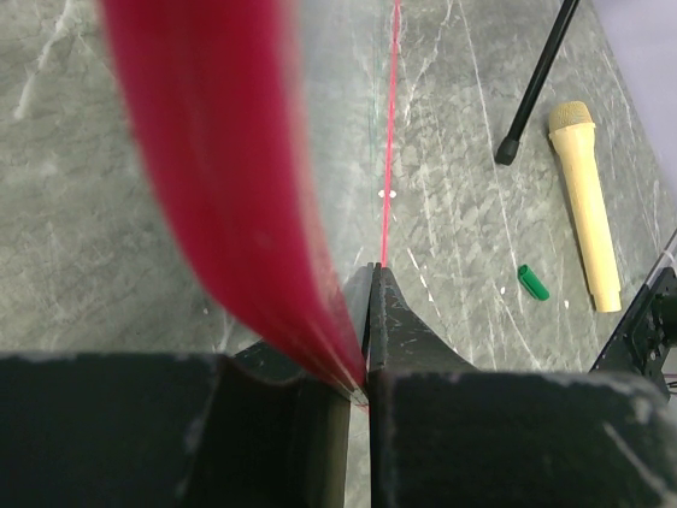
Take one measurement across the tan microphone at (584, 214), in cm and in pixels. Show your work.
Real size ≈ 23.0 cm
Edges: (567, 102), (600, 310)
Size in pixels = √((600 − 567)² + (310 − 102)²) = 211 px
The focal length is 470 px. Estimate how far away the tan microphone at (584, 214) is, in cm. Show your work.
Distance from the camera = focal length × real size / size in pixels = 470 × 23.0 / 211 = 51.2 cm
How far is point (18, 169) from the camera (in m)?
0.212
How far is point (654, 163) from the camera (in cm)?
75.8
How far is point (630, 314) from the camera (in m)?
0.571
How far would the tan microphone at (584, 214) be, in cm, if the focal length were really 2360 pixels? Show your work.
Distance from the camera = focal length × real size / size in pixels = 2360 × 23.0 / 211 = 257.3 cm
